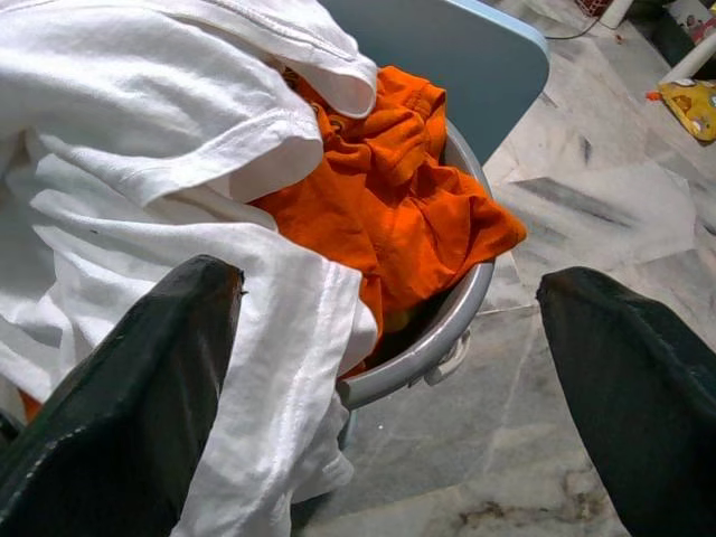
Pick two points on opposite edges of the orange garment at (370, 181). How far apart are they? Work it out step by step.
Actual size ~ 16.0 cm
Edges: (307, 84), (441, 289)
Apparent size = sqrt((441 - 307)**2 + (289 - 84)**2) = 245 px
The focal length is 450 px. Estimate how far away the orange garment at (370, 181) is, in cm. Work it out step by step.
Distance = focal length * actual size / apparent size = 450 * 16.0 / 245 = 29.4 cm
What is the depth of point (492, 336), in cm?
92.3
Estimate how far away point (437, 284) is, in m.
0.310
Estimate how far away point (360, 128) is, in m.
0.302
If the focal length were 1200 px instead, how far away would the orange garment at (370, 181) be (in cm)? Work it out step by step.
Distance = focal length * actual size / apparent size = 1200 * 16.0 / 245 = 78.4 cm
